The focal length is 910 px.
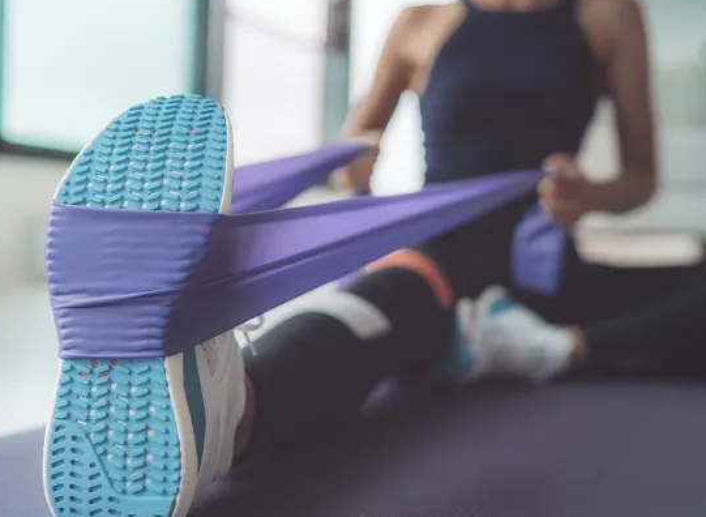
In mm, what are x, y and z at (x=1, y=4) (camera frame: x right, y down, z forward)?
(-693, -501, 1797)

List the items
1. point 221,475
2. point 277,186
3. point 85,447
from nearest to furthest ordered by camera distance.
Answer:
point 85,447 → point 221,475 → point 277,186

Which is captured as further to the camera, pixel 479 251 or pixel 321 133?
pixel 321 133

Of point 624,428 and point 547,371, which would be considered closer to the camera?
point 624,428

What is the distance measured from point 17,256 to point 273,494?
5.04 ft

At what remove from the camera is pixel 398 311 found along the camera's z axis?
1073mm

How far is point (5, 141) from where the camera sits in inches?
75.8

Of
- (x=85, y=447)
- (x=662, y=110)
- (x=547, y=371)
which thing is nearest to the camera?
(x=85, y=447)

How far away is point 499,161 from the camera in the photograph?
4.59ft

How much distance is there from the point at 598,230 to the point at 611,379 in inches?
73.7

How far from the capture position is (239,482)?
0.76 metres

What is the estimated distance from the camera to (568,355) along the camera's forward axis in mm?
1343

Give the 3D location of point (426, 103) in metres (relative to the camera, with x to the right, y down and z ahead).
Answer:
(0.12, -0.25, 1.47)

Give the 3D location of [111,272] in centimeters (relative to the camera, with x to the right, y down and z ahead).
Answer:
(-15, 1, 56)

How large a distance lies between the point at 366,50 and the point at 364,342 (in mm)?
2736

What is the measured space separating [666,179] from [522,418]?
7.38 feet

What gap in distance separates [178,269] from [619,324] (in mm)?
961

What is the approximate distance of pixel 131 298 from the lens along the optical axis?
0.55 metres

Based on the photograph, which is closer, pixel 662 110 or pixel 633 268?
pixel 633 268

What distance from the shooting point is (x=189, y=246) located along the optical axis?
0.56 meters

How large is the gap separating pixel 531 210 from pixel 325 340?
22.7 inches

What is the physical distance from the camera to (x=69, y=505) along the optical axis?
1.85 ft

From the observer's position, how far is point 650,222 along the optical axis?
3.13m
